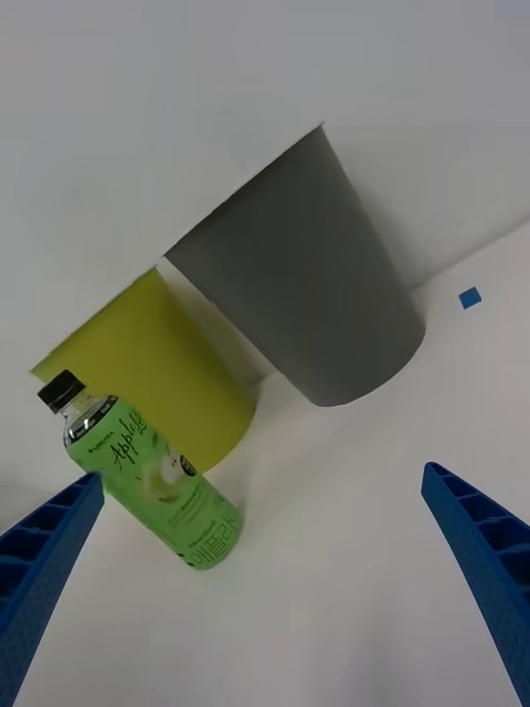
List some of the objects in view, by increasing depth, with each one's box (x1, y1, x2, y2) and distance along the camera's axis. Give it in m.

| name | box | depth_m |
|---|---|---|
| green apple juice bottle | [39, 370, 241, 570] | 0.333 |
| gray bin | [167, 127, 425, 405] | 0.375 |
| small blue cube | [459, 287, 481, 309] | 0.449 |
| yellow bin | [32, 270, 254, 472] | 0.484 |

